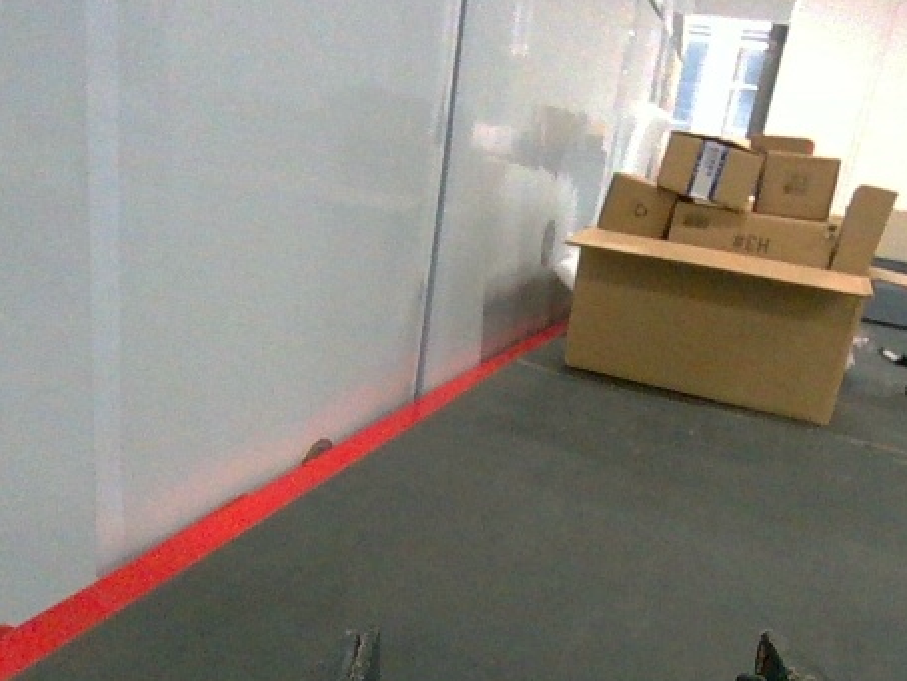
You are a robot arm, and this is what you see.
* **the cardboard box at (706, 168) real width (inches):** 4.0
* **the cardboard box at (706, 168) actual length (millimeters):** 155
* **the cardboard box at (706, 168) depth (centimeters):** 129.7
